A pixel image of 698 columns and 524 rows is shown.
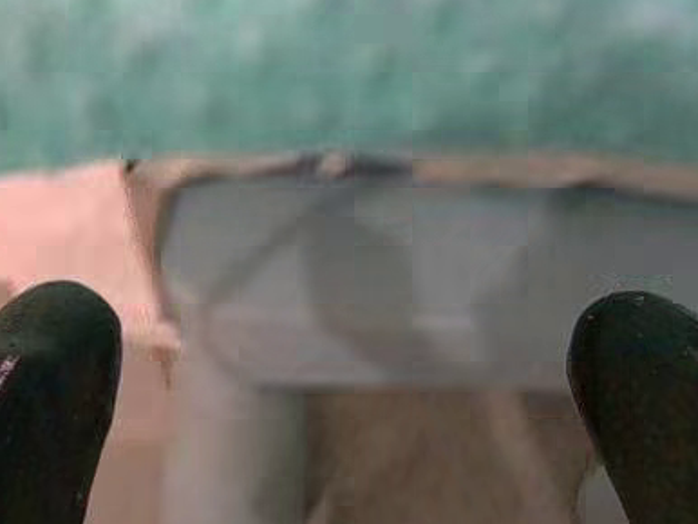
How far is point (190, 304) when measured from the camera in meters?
0.205

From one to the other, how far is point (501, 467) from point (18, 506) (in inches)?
19.06

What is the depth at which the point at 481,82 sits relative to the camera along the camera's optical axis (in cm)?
17.6

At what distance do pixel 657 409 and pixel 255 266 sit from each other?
0.138m

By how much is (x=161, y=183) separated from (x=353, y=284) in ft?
0.199

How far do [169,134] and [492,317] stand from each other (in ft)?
0.341

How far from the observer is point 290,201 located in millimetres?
204

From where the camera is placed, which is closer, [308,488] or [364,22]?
[364,22]

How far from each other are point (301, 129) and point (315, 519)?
367 millimetres

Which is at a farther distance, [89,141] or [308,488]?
[308,488]

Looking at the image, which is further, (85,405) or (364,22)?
(364,22)

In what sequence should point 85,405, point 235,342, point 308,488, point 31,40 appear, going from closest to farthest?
point 85,405, point 31,40, point 235,342, point 308,488

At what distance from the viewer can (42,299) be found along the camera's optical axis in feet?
0.295

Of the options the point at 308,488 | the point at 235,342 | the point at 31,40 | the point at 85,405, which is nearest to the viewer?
the point at 85,405

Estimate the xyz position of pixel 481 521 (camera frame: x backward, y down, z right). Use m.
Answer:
(-0.494, 0.175, 0.089)

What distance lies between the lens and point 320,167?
7.26 inches

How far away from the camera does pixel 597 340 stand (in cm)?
9.9

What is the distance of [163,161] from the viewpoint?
177 mm

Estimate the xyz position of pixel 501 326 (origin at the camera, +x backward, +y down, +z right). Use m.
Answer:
(-0.213, 0.019, 0.044)

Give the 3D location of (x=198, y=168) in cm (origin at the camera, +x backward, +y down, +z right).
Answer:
(-18.0, -2.3, -3.7)

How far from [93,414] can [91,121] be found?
0.334 ft

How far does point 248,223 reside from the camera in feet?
0.667

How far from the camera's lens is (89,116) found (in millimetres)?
170
